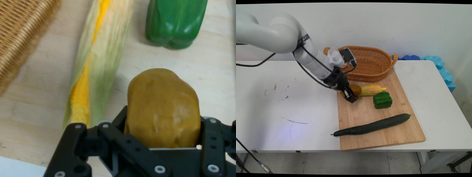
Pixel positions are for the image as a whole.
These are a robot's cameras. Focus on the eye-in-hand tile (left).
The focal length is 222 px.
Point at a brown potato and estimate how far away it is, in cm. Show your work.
Location: (162, 108)
Opposite edges: (127, 107), (199, 108)
Apparent size = √((199 − 127)² + (108 − 107)²) = 72 px
Actual size ≈ 4.9 cm
Depth = focal length × actual size ÷ apparent size = 222 × 4.9 ÷ 72 = 15.1 cm
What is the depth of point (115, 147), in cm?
12.1
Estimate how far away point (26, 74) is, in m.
0.29
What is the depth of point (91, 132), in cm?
14.5
